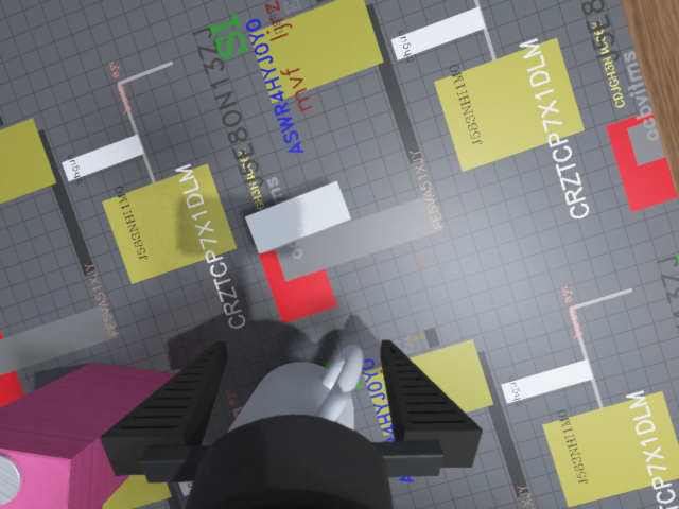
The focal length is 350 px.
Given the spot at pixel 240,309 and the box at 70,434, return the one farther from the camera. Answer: The spot at pixel 240,309
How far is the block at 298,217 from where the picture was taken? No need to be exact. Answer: About 0.21 m
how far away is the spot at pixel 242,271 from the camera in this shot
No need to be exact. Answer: About 0.24 m
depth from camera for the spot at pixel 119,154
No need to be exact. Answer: About 0.24 m
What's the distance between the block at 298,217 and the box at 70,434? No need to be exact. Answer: About 0.16 m
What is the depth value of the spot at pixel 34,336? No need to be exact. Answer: About 0.25 m
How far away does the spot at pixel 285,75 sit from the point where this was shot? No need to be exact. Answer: About 0.23 m
